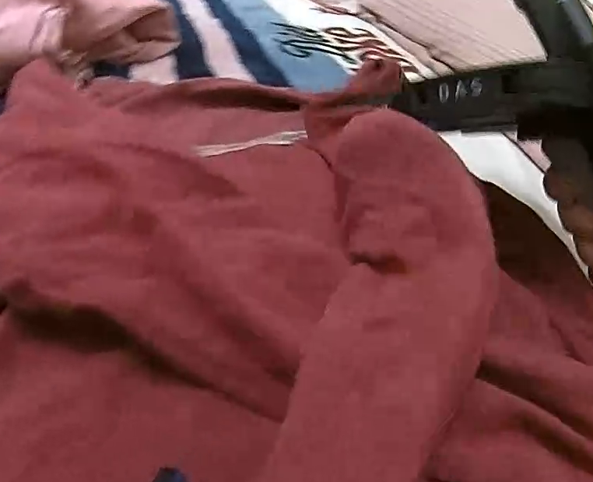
From the look of it, the spot at pixel (21,395) is 0.111 metres from the camera.
The depth at the dark red knit sweater located at (148,297) is 0.133 metres.
The spot at pixel (0,369) appears at a camera distance of 0.116 metres.
